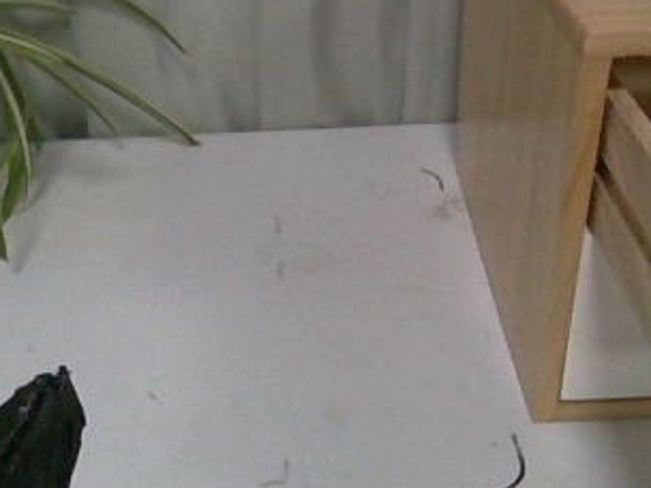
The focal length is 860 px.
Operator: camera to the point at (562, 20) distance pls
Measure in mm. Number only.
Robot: 341
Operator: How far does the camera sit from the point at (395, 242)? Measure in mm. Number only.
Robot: 563
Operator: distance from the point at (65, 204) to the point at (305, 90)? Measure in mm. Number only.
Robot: 202
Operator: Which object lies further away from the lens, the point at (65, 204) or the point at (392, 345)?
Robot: point at (65, 204)
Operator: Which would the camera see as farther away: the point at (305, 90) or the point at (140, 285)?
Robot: point at (305, 90)
